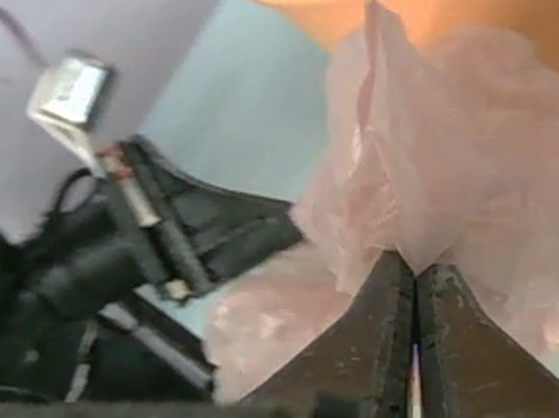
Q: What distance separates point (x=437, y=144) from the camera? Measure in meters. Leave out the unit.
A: 0.150
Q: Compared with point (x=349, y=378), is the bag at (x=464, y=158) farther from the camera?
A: yep
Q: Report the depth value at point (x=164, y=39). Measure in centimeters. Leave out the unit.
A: 89.7
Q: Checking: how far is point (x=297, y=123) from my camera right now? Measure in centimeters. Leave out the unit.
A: 71.8
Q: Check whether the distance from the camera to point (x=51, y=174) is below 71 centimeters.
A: nope
